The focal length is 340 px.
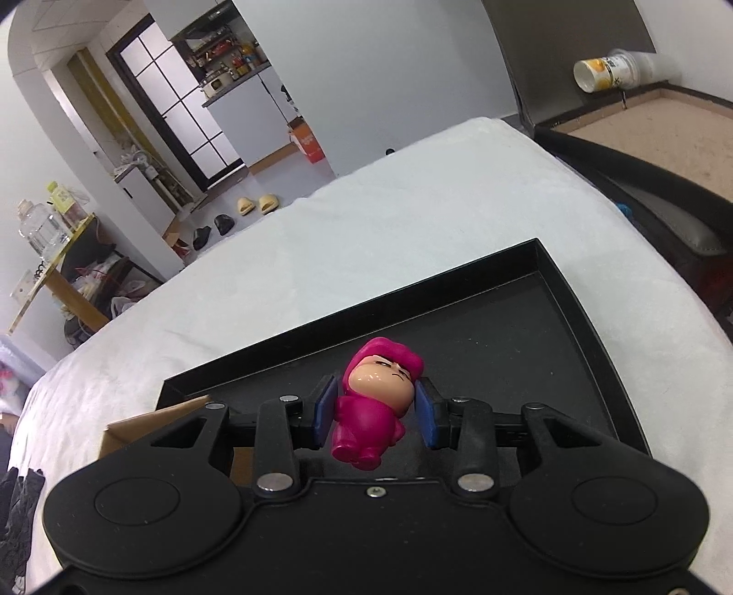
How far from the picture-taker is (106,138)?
6.395 ft

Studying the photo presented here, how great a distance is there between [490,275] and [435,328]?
0.180 feet

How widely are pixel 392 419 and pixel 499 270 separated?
0.15 m

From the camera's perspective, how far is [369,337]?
10.29 inches

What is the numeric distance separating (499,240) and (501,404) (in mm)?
144

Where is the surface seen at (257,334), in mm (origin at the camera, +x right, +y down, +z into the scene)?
(-124, 33, 338)

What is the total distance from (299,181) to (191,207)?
4.526 feet

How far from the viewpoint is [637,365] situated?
0.15 m

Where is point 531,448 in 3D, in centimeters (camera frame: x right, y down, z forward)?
(3.7, 3.5, 7.0)

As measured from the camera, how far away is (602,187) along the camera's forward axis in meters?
0.31

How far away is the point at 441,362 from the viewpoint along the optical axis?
222 mm

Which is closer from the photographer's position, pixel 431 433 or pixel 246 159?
pixel 431 433

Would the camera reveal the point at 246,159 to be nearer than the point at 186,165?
Yes

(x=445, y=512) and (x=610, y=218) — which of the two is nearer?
(x=445, y=512)

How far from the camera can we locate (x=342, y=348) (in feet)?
0.88

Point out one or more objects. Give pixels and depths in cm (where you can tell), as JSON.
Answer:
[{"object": "tipped cup", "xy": [609, 71], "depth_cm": 35.1}, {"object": "black tray", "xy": [527, 338], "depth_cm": 20.4}, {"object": "brown-topped side table", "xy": [655, 132]}]

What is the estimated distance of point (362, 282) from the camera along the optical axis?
1.035ft

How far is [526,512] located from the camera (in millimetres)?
46
